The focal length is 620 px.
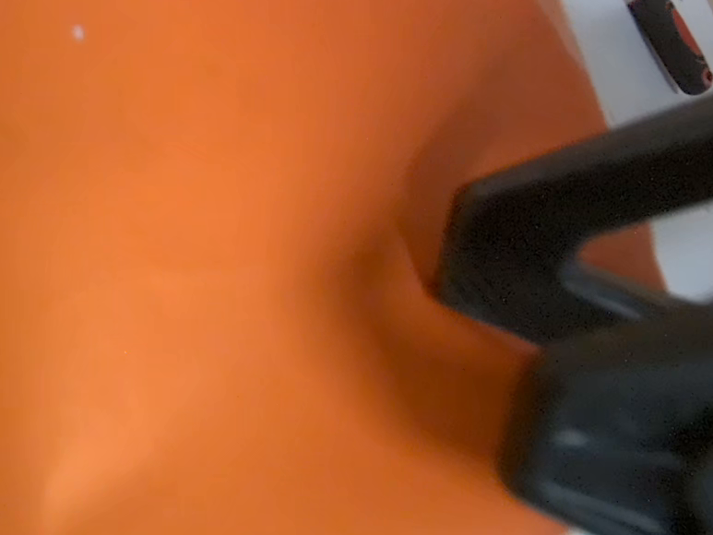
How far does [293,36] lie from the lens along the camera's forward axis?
0.071 m

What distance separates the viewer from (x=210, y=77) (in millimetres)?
60

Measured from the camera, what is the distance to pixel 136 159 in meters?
0.052

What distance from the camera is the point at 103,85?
0.169ft

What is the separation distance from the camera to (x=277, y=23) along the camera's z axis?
70 millimetres

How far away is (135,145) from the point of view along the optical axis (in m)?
0.052

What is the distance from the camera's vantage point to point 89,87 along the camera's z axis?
0.166ft

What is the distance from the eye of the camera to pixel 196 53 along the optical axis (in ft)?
0.196

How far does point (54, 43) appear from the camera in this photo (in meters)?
0.049
